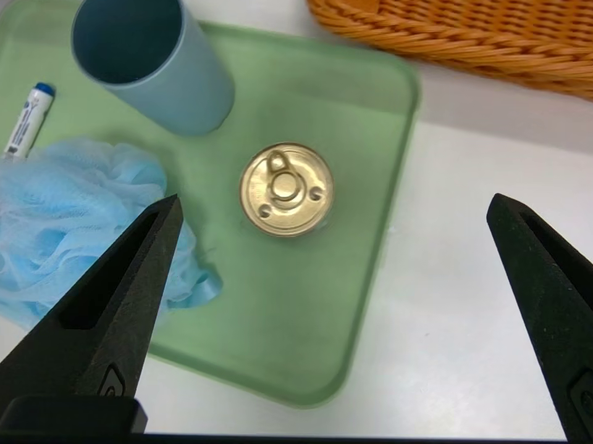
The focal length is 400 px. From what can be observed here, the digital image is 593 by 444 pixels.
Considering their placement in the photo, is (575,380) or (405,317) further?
(405,317)

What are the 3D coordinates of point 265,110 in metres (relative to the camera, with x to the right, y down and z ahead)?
(-0.024, -0.090, 0.324)

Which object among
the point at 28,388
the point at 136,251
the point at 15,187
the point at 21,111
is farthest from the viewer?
the point at 21,111

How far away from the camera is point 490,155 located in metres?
0.293

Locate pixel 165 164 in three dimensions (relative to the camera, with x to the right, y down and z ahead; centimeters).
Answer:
(-10.8, -4.7, 33.0)

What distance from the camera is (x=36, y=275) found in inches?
8.65

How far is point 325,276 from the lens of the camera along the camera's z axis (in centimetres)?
29.7

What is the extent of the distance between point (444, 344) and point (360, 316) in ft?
0.200

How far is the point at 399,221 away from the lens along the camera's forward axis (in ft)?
0.974

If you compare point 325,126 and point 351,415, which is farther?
point 325,126

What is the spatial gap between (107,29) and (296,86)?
13.9cm

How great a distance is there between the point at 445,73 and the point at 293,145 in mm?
136

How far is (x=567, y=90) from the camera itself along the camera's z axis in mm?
282

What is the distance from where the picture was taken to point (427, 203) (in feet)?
0.969

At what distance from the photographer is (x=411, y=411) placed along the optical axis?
0.276 metres

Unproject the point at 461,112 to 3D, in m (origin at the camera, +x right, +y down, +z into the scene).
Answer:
(0.125, -0.083, 0.301)

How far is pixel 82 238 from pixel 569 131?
332 millimetres

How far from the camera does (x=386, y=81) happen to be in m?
0.312

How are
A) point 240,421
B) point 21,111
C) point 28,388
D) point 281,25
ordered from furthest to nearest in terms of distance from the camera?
point 21,111
point 281,25
point 240,421
point 28,388

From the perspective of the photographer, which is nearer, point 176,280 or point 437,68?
point 176,280

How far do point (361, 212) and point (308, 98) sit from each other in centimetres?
10.1

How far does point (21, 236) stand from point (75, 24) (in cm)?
12.7

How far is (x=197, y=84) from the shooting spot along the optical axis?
261 millimetres
